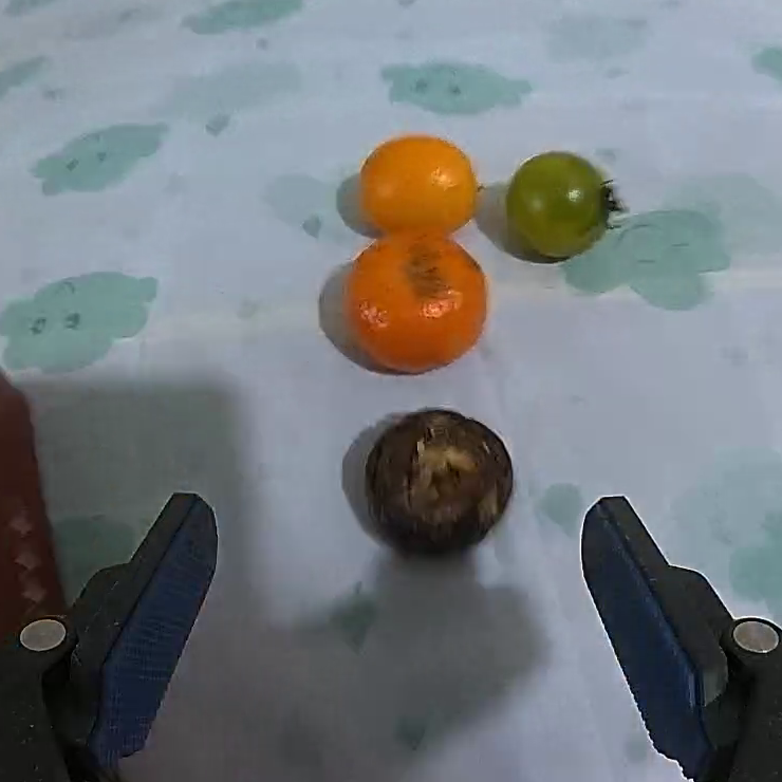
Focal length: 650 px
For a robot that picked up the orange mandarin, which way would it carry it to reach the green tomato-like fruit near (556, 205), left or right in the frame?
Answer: right
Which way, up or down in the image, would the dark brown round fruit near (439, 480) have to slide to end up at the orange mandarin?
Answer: up
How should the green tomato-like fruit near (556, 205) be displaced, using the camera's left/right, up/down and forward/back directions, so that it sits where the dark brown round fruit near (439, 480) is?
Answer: left: 0.041 meters / down: 0.076 meters / back: 0.047 meters
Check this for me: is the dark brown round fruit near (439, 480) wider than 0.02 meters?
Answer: yes
